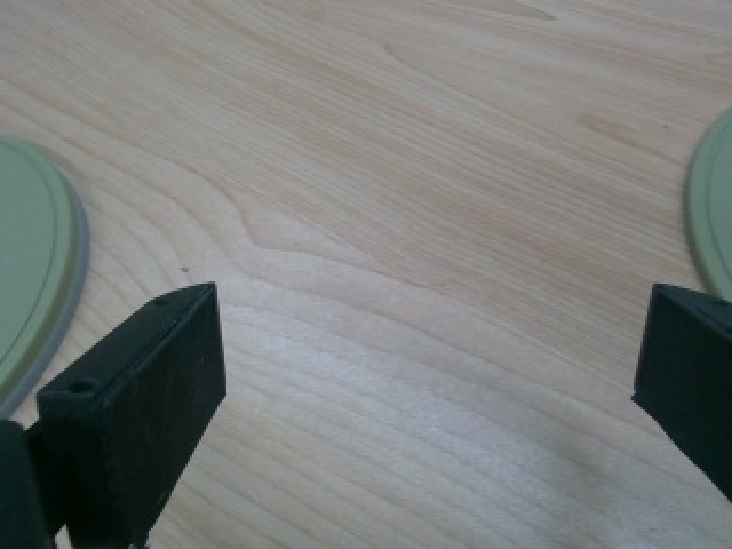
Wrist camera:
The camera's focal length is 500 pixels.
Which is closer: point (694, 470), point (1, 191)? point (694, 470)
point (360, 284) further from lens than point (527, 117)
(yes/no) no
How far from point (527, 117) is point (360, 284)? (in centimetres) 9.3 cm
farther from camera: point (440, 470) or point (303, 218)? point (303, 218)
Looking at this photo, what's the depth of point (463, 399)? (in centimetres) 13.6 cm
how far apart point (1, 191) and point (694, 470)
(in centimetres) 23.9 cm
